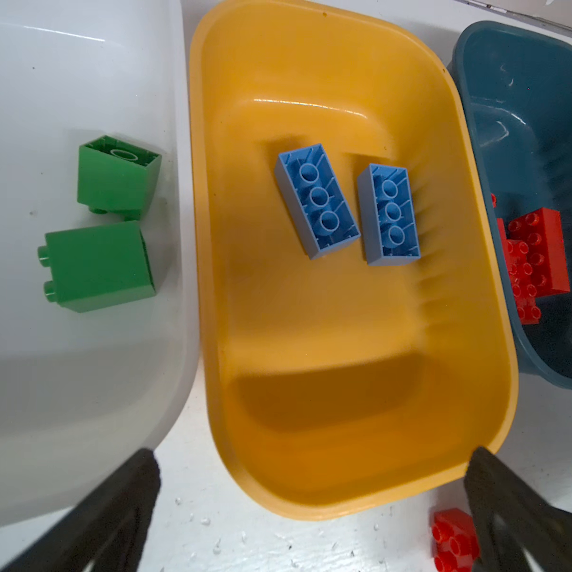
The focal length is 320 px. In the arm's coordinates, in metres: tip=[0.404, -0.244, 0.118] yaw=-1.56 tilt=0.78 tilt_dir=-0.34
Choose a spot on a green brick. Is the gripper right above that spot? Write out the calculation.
Green brick: at (97, 263)
Going straight down, the gripper lands at: (251, 418)
Gap right in the image ≈ -0.079 m
Gap up in the image ≈ 0.071 m
Image right, in the arm's axes = (cos(yaw), sin(yaw)) = (cos(-1.56), sin(-1.56)) = (0.011, -1.000)
Image up, in the arm's axes = (-sin(yaw), cos(yaw)) = (1.000, 0.011)
Move = gap right * image right + gap up * image up = -0.079 * (0.011, -1.000) + 0.071 * (1.000, 0.011) = (0.070, 0.080) m
Target = tip + move = (0.404, -0.244) + (0.070, 0.080) = (0.474, -0.164) m
Length of the move = sqrt(0.070^2 + 0.080^2) = 0.106 m
Lined up (within 0.02 m)? 0.106 >= 0.02, so no
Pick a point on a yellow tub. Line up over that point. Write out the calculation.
Yellow tub: at (361, 362)
Going straight down, the gripper lands at: (251, 418)
Gap right in the image ≈ 0.072 m
Gap up in the image ≈ 0.029 m
Image right, in the arm's axes = (cos(yaw), sin(yaw)) = (cos(-1.56), sin(-1.56)) = (0.011, -1.000)
Image up, in the arm's axes = (-sin(yaw), cos(yaw)) = (1.000, 0.011)
Move = gap right * image right + gap up * image up = 0.072 * (0.011, -1.000) + 0.029 * (1.000, 0.011) = (0.030, -0.072) m
Target = tip + move = (0.404, -0.244) + (0.030, -0.072) = (0.434, -0.316) m
Length of the move = sqrt(0.030^2 + (-0.072)^2) = 0.078 m
Lined up before the move (within 0.02 m)? 0.078 >= 0.02, so no
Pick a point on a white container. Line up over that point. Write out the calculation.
White container: at (11, 394)
Going straight down, the gripper lands at: (251, 418)
Gap right in the image ≈ -0.116 m
Gap up in the image ≈ 0.015 m
Image right, in the arm's axes = (cos(yaw), sin(yaw)) = (cos(-1.56), sin(-1.56)) = (0.011, -1.000)
Image up, in the arm's axes = (-sin(yaw), cos(yaw)) = (1.000, 0.011)
Move = gap right * image right + gap up * image up = -0.116 * (0.011, -1.000) + 0.015 * (1.000, 0.011) = (0.014, 0.116) m
Target = tip + move = (0.404, -0.244) + (0.014, 0.116) = (0.418, -0.128) m
Length of the move = sqrt(0.014^2 + 0.116^2) = 0.117 m
Lined up before the move (within 0.02 m)? 0.117 >= 0.02, so no
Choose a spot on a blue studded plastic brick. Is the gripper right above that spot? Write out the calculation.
Blue studded plastic brick: at (310, 189)
Going straight down, the gripper lands at: (251, 418)
Gap right in the image ≈ 0.030 m
Gap up in the image ≈ 0.133 m
Image right, in the arm's axes = (cos(yaw), sin(yaw)) = (cos(-1.56), sin(-1.56)) = (0.011, -1.000)
Image up, in the arm's axes = (-sin(yaw), cos(yaw)) = (1.000, 0.011)
Move = gap right * image right + gap up * image up = 0.030 * (0.011, -1.000) + 0.133 * (1.000, 0.011) = (0.133, -0.029) m
Target = tip + move = (0.404, -0.244) + (0.133, -0.029) = (0.537, -0.273) m
Length of the move = sqrt(0.133^2 + (-0.029)^2) = 0.136 m
Lined up (within 0.02 m)? 0.136 >= 0.02, so no
